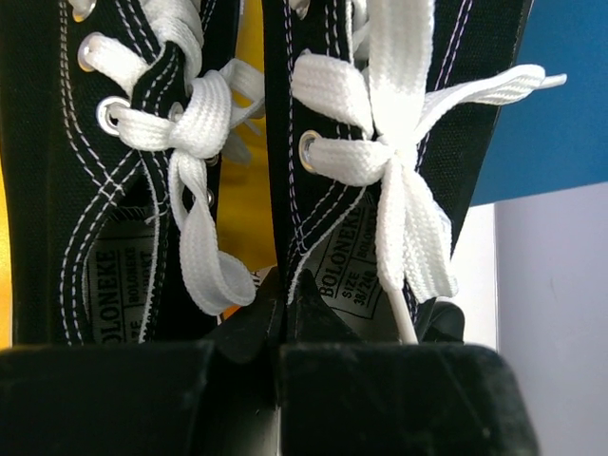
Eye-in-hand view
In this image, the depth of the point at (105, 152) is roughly 9.7 centimeters.
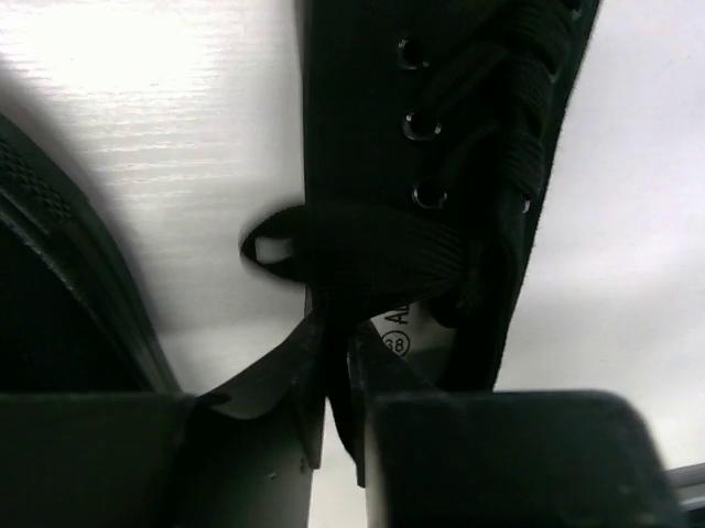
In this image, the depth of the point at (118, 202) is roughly 14.9 centimeters.
